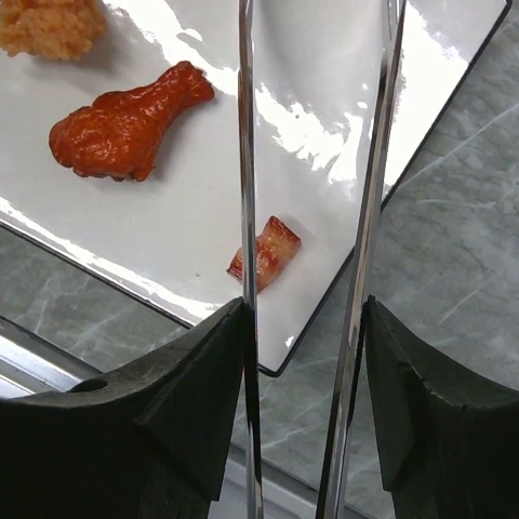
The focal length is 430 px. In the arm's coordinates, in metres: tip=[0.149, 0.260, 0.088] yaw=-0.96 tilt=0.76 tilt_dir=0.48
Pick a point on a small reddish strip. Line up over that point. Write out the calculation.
Small reddish strip: pixel (264, 254)
Where the gripper would land: (294, 277)
Offset right in the picture ≈ -0.014 m
Offset up in the picture ≈ 0.015 m
Picture right, in the arm's axes = (cos(yaw), sin(yaw)) = (cos(-0.96), sin(-0.96)) = (0.574, -0.819)
Picture up, in the arm's axes = (-sin(yaw), cos(yaw)) = (0.819, 0.574)
Move = offset right × picture right + offset up × picture up = -0.014 × (0.574, -0.819) + 0.015 × (0.819, 0.574) = (0.004, 0.020) m
New position = tip + move = (0.149, 0.260) + (0.004, 0.020) = (0.153, 0.280) m
Distance to move = √(0.004² + 0.020²) = 0.02040 m
Lined up already (within 0.02 m)? 0.02040 ≥ 0.02, so no
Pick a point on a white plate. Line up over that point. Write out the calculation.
White plate: pixel (182, 216)
Where the gripper would land: (294, 277)
Offset right in the picture ≈ -0.054 m
Offset up in the picture ≈ 0.031 m
Picture right, in the arm's axes = (cos(yaw), sin(yaw)) = (cos(-0.96), sin(-0.96)) = (0.574, -0.819)
Picture up, in the arm's axes = (-sin(yaw), cos(yaw)) = (0.819, 0.574)
Move = offset right × picture right + offset up × picture up = -0.054 × (0.574, -0.819) + 0.031 × (0.819, 0.574) = (-0.006, 0.062) m
New position = tip + move = (0.149, 0.260) + (-0.006, 0.062) = (0.143, 0.322) m
Distance to move = √((-0.006)² + 0.062²) = 0.062 m
Lined up already (within 0.02 m)? 0.062 ≥ 0.02, so no
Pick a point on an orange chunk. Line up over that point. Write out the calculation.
Orange chunk: pixel (49, 24)
Where the gripper would land: (294, 277)
Offset right in the picture ≈ -0.094 m
Offset up in the picture ≈ 0.106 m
Picture right, in the arm's axes = (cos(yaw), sin(yaw)) = (cos(-0.96), sin(-0.96)) = (0.574, -0.819)
Picture up, in the arm's axes = (-sin(yaw), cos(yaw)) = (0.819, 0.574)
Move = offset right × picture right + offset up × picture up = -0.094 × (0.574, -0.819) + 0.106 × (0.819, 0.574) = (0.033, 0.138) m
New position = tip + move = (0.149, 0.260) + (0.033, 0.138) = (0.182, 0.398) m
Distance to move = √(0.033² + 0.138²) = 0.142 m
Lined up already (within 0.02 m)? 0.142 ≥ 0.02, so no
